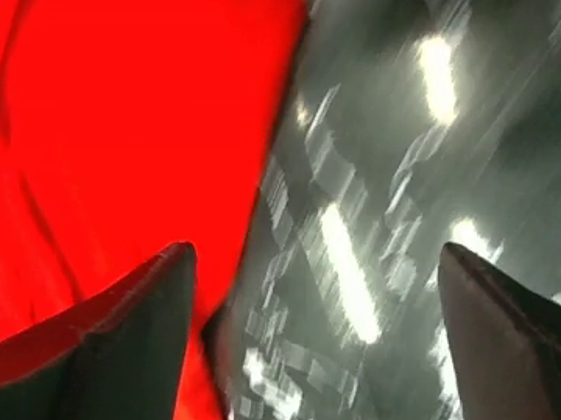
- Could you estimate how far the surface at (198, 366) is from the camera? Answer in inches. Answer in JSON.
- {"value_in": 12.5}
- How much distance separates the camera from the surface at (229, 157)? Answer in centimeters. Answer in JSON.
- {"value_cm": 19.1}
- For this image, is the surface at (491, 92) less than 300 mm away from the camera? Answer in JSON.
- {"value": true}
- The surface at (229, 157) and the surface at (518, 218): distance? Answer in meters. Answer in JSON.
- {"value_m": 0.087}
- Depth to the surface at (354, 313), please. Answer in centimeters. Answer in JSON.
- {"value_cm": 22.4}
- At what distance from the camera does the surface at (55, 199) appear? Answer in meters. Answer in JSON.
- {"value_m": 0.262}
